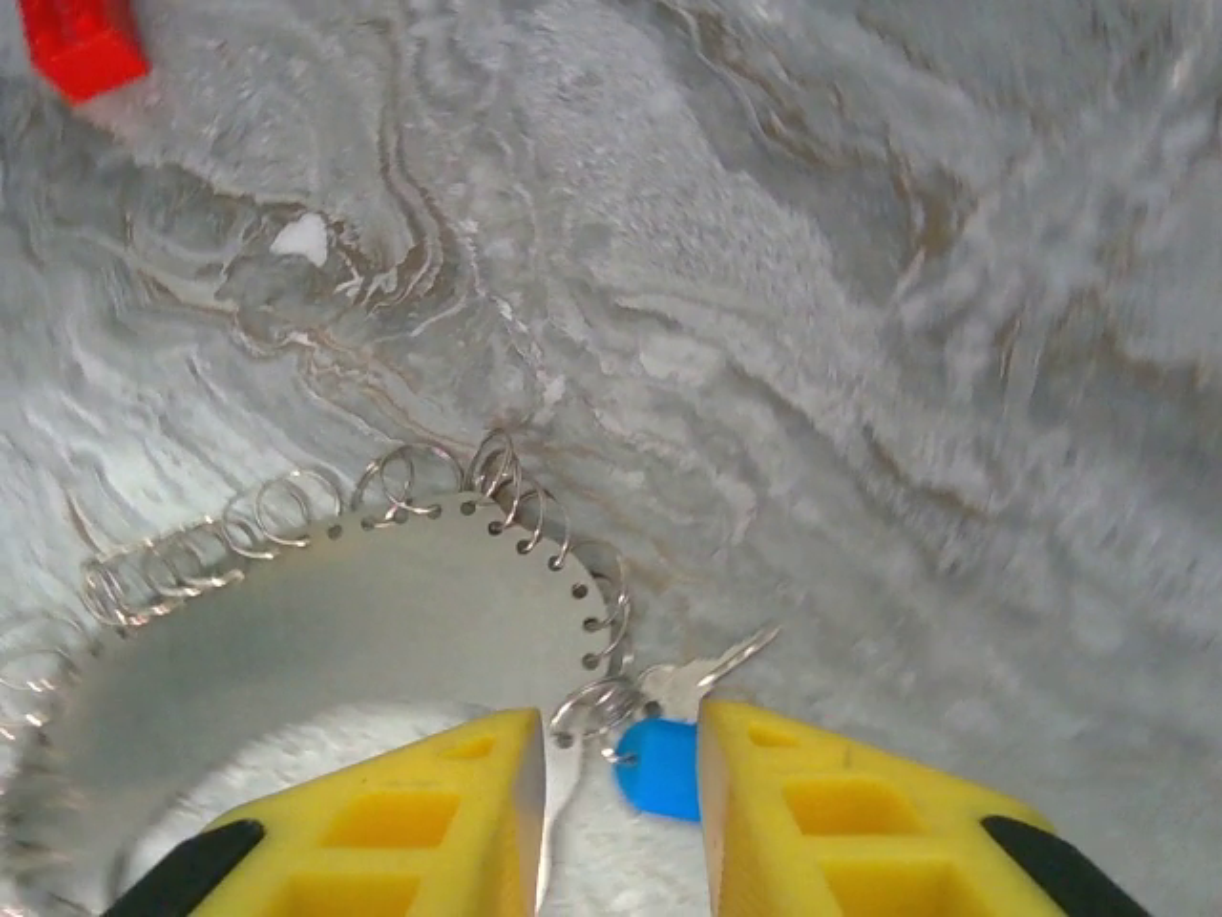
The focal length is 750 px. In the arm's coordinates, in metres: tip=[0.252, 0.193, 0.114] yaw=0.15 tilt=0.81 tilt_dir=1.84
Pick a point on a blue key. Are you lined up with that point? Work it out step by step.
Blue key: pixel (655, 778)
Spot straight below the gripper: (672, 739)
Gap right in the picture ~ -0.004 m
Gap up in the picture ~ -0.008 m
Picture right, in the arm's axes = (cos(yaw), sin(yaw)) = (cos(0.15), sin(0.15)) = (0.989, 0.149)
Picture up, in the arm's axes = (-sin(yaw), cos(yaw)) = (-0.149, 0.989)
Move = gap right * picture right + gap up * picture up = -0.004 * (0.989, 0.149) + (-0.008) * (-0.149, 0.989) = (-0.003, -0.009) m
Target = tip + move = (0.252, 0.193) + (-0.003, -0.009) = (0.249, 0.184) m
Distance to move = sqrt((-0.003)**2 + (-0.009)**2) = 0.009 m
Lined up (within 0.02 m)? 0.009 < 0.02, so yes
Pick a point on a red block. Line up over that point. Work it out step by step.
Red block: pixel (83, 42)
Spot straight below the gripper: (672, 739)
Gap right in the picture ~ -0.196 m
Gap up in the picture ~ 0.234 m
Picture right, in the arm's axes = (cos(yaw), sin(yaw)) = (cos(0.15), sin(0.15)) = (0.989, 0.149)
Picture up, in the arm's axes = (-sin(yaw), cos(yaw)) = (-0.149, 0.989)
Move = gap right * picture right + gap up * picture up = -0.196 * (0.989, 0.149) + 0.234 * (-0.149, 0.989) = (-0.229, 0.202) m
Target = tip + move = (0.252, 0.193) + (-0.229, 0.202) = (0.023, 0.395) m
Distance to move = sqrt((-0.229)**2 + 0.202**2) = 0.305 m
Lined up to begin with (within 0.02 m)? 0.305 >= 0.02, so no
